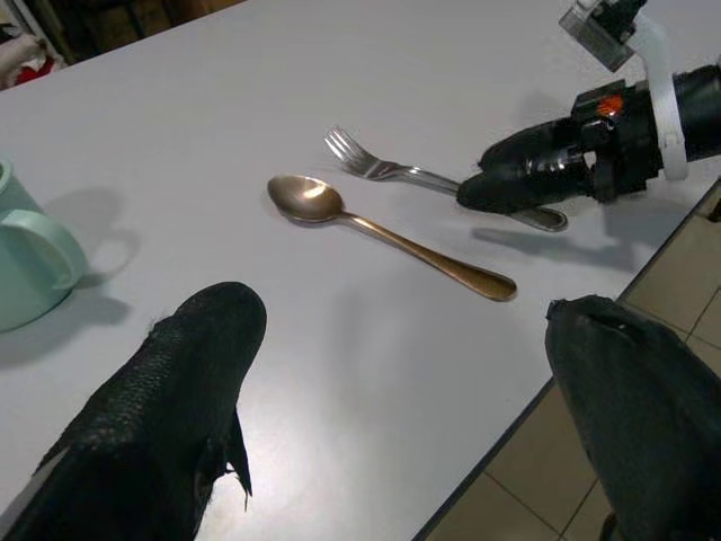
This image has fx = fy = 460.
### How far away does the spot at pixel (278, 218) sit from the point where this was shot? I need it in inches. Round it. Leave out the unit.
13

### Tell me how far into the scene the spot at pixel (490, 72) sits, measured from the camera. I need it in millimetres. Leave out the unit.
440

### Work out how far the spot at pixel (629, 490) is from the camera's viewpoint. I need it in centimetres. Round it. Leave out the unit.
7

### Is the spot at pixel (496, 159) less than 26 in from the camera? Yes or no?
Yes.

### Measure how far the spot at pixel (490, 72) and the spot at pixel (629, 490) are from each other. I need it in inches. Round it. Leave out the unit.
17

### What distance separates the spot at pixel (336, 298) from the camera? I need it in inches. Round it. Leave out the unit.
11

